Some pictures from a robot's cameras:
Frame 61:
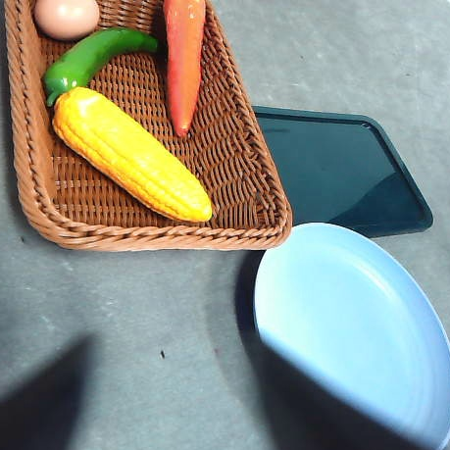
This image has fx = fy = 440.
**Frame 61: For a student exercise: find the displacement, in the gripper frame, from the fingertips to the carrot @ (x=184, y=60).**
Right 1.0 centimetres, up 7.8 centimetres, forward 32.8 centimetres.

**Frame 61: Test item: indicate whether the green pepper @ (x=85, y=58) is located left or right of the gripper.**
Left.

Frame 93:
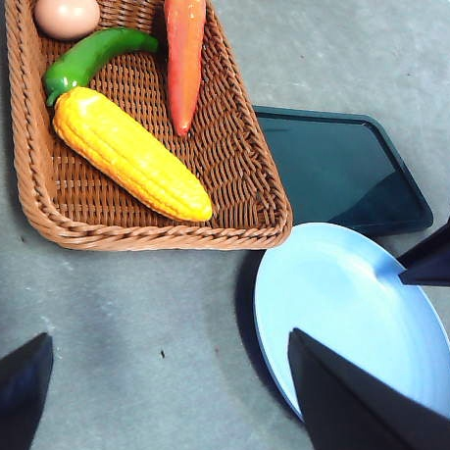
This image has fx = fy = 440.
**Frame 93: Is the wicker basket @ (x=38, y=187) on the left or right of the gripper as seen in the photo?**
Left.

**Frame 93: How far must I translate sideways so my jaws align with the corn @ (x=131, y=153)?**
Left 3.0 centimetres.

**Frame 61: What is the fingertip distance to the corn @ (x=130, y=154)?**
Roughly 21.5 centimetres.

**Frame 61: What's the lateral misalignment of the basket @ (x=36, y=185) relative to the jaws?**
Left 8.0 centimetres.

